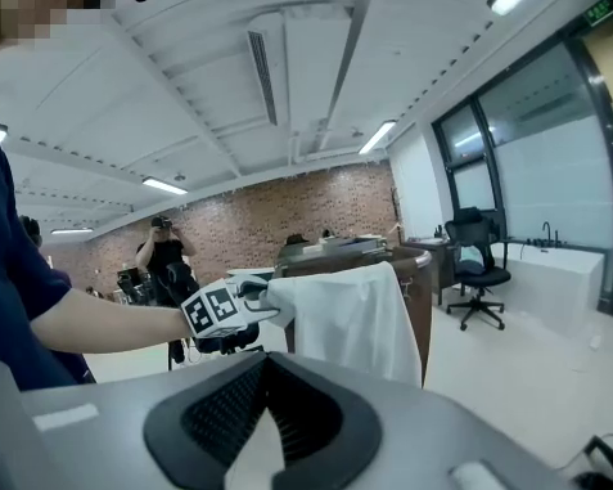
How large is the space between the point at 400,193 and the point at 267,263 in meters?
3.301

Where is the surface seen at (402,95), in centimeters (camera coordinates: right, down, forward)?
(154.8, -225.9, 252.7)

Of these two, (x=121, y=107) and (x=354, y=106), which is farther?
(x=354, y=106)

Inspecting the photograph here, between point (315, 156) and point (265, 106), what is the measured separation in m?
2.162

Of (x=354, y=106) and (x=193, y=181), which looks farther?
(x=193, y=181)

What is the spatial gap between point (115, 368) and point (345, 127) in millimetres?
5101

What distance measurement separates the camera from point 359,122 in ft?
10.572

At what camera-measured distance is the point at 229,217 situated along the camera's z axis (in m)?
4.057

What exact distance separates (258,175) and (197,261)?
2.434m

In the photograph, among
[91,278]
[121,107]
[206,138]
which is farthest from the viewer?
[91,278]

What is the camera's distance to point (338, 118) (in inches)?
115.95

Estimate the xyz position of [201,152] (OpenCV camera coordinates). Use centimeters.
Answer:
(-169.6, -158.8, 278.4)

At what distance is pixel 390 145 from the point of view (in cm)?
406.7

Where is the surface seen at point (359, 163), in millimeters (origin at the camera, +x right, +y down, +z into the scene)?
(1219, -1819, 4288)

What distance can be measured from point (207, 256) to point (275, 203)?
6.441ft

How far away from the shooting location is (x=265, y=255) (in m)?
4.156

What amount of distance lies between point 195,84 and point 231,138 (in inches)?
49.96

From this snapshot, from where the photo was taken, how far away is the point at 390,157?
4196 millimetres

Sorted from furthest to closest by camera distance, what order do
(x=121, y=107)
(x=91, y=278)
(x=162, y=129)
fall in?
(x=91, y=278) → (x=162, y=129) → (x=121, y=107)

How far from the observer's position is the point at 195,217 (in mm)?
3981

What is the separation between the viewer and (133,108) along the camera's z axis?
1.323 meters

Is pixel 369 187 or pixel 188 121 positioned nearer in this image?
pixel 188 121

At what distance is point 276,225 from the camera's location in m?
4.157
